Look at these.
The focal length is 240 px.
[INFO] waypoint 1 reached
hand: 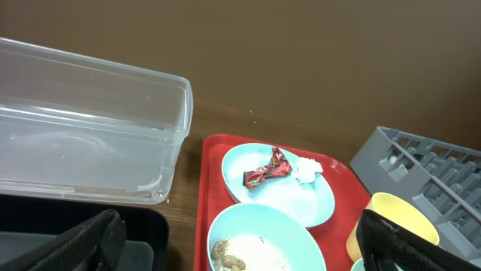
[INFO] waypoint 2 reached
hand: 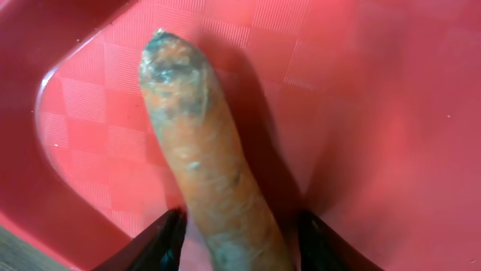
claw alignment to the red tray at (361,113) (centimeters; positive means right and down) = (+3.9, -4.5)
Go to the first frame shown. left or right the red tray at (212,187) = left
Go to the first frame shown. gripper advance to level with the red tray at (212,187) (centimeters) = 21.4
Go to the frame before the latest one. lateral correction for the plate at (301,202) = right
